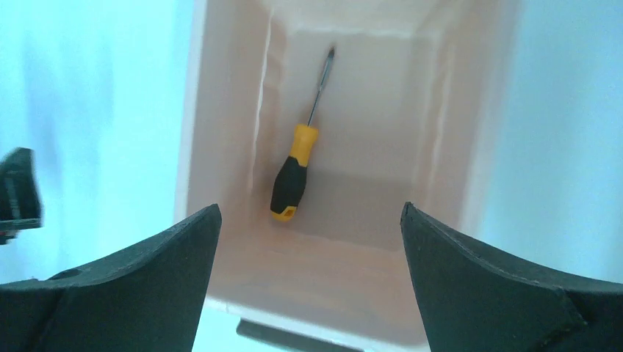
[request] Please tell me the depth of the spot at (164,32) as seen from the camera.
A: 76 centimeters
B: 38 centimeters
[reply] B
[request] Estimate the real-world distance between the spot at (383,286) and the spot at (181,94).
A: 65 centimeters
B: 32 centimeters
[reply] B
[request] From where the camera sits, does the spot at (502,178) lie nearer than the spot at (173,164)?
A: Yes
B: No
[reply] A
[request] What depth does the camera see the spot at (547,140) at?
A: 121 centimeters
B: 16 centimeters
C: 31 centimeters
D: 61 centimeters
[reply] C
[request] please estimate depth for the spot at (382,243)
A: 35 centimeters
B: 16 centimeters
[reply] A
